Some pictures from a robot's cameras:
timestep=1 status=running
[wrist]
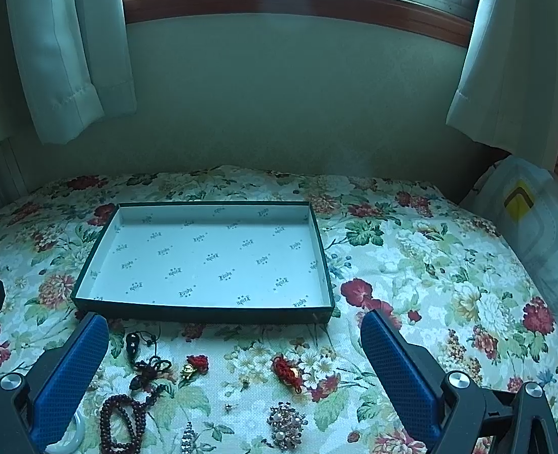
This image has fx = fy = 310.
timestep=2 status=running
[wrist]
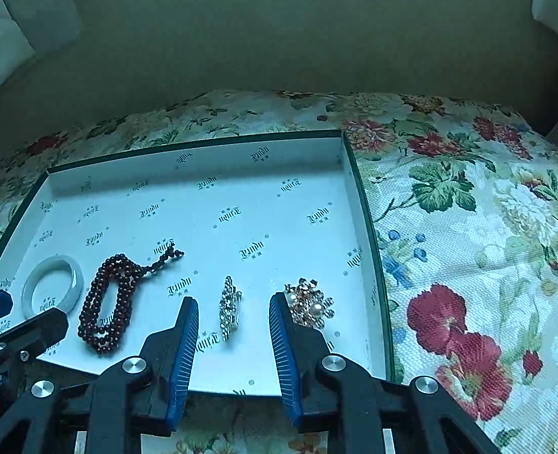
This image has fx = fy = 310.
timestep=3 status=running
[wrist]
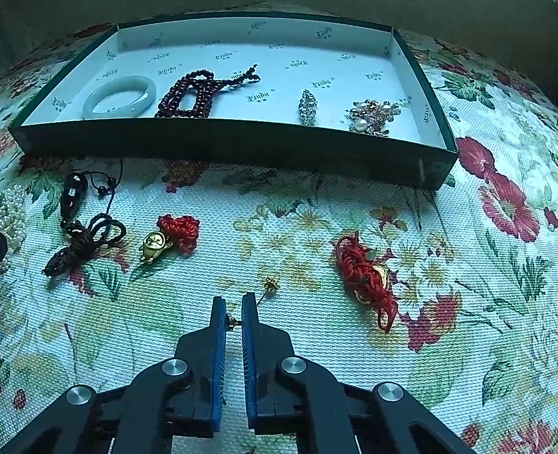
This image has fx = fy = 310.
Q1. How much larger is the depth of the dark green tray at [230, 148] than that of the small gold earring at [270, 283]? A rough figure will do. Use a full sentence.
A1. Behind the small gold earring at [270, 283], at a greater camera distance, sits the dark green tray at [230, 148], by 3 cm.

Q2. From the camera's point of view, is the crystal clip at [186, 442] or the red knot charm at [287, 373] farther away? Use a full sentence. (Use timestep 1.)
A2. Of the red knot charm at [287, 373] and the crystal clip at [186, 442], the one farther from the camera is the red knot charm.

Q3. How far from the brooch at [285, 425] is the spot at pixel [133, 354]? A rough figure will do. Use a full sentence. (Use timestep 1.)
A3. A straight line from the spot at pixel [133, 354] to the brooch at [285, 425] would be 19 cm long.

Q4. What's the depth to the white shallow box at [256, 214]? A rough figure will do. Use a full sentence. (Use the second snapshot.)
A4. Measured from the camera, the white shallow box at [256, 214] is 25 cm away.

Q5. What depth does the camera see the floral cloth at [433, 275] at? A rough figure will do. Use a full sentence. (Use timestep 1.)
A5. The image puts the floral cloth at [433, 275] at a depth of 44 cm.

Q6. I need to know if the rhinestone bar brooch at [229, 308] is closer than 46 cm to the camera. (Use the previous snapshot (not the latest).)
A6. yes

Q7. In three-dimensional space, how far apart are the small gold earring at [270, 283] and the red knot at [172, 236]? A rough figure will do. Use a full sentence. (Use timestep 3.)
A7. Taking depth into account, the small gold earring at [270, 283] and the red knot at [172, 236] are 6 cm apart.

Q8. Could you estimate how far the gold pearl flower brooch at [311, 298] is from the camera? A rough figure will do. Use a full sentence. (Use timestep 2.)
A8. Seen from the camera, the gold pearl flower brooch at [311, 298] lies at a depth of 18 cm.

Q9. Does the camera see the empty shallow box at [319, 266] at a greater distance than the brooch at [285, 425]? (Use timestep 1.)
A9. yes

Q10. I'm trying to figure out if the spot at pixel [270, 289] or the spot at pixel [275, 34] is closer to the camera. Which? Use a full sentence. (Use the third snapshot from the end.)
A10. Of the spot at pixel [275, 34] and the spot at pixel [270, 289], the one nearer the lens is the spot at pixel [270, 289].

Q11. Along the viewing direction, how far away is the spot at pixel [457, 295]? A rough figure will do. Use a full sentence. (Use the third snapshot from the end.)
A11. The distance from the camera to the spot at pixel [457, 295] is 41 cm.

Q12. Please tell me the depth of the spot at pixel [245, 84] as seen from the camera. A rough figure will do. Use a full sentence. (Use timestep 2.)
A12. Looking through the camera, the spot at pixel [245, 84] is about 48 cm away.

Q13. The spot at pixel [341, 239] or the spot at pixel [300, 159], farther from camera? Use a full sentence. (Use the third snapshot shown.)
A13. Ranking the spot at pixel [341, 239] and the spot at pixel [300, 159] by depth, the farther comes out as the spot at pixel [300, 159].

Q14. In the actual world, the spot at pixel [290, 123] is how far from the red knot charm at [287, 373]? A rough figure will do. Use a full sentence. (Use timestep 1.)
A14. Going straight from the spot at pixel [290, 123] to the red knot charm at [287, 373] covers 54 cm.

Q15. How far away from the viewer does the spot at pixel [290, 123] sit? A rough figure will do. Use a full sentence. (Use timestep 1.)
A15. From the lens, the spot at pixel [290, 123] is about 68 cm away.

